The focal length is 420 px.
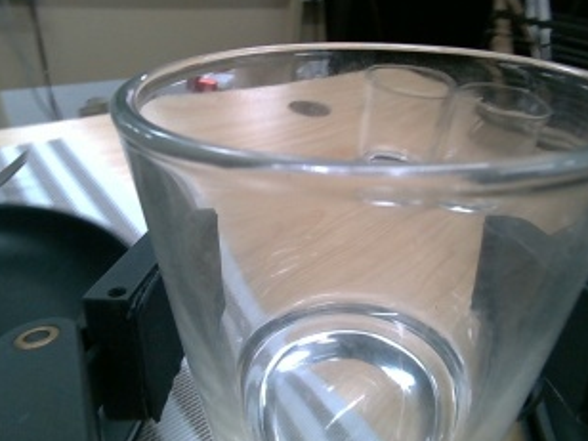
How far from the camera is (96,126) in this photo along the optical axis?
1.275 ft

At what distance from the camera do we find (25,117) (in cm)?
142.1

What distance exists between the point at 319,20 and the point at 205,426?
6.542 feet

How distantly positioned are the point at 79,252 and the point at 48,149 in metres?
0.172

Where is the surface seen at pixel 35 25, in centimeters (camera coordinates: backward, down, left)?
(-125.3, -58.0, 76.9)

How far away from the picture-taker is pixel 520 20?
353 millimetres

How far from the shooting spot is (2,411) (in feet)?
0.166

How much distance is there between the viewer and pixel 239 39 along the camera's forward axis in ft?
5.650

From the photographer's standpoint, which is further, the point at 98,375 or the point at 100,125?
the point at 100,125

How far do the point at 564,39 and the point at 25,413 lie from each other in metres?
0.458

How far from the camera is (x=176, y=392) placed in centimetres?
17.7

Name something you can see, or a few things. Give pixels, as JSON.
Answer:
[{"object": "clear drinking glass", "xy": [363, 230]}]

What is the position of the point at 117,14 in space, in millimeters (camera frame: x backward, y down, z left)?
(-1390, -685, 585)

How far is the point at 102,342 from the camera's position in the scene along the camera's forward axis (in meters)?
0.070

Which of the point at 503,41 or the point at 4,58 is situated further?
the point at 4,58

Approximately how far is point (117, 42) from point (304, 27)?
81.9 centimetres

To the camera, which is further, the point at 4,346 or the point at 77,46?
the point at 77,46

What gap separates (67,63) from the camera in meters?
1.367
